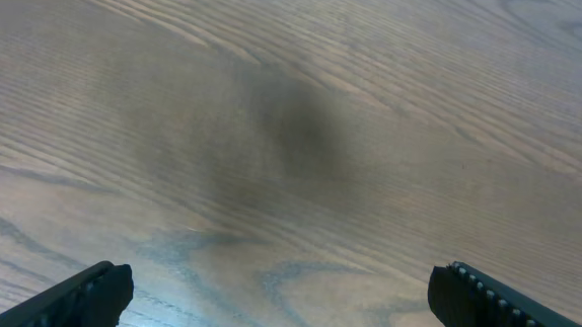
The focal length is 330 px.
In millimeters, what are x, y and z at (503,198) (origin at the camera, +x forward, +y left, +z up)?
(375, -240, -40)

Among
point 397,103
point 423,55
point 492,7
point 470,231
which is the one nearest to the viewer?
point 470,231

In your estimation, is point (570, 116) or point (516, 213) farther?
point (570, 116)

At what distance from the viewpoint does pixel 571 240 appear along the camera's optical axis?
375mm

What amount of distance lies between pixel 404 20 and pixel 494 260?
1.009 feet

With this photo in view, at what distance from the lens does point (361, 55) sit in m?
0.399

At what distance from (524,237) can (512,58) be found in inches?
9.53

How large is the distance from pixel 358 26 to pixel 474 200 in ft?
0.811

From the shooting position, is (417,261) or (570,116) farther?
(570,116)

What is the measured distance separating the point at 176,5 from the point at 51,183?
231 millimetres

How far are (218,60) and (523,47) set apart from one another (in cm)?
41.6

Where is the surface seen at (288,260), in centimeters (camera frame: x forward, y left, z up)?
(30.7, 0.3, -9.1)

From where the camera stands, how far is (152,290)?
0.906 feet

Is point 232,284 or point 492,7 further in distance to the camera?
point 492,7

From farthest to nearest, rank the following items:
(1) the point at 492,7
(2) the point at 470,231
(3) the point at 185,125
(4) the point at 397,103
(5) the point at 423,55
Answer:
(1) the point at 492,7 → (5) the point at 423,55 → (4) the point at 397,103 → (2) the point at 470,231 → (3) the point at 185,125

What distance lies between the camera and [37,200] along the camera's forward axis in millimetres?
279

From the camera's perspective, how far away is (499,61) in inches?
17.34

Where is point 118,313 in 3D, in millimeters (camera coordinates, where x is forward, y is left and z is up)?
(95, 51, -44)

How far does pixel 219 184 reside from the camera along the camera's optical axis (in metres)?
0.316

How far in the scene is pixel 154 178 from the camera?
305mm

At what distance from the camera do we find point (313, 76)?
0.376 metres

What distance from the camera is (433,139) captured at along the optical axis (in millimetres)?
381

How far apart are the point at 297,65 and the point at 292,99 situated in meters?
0.045
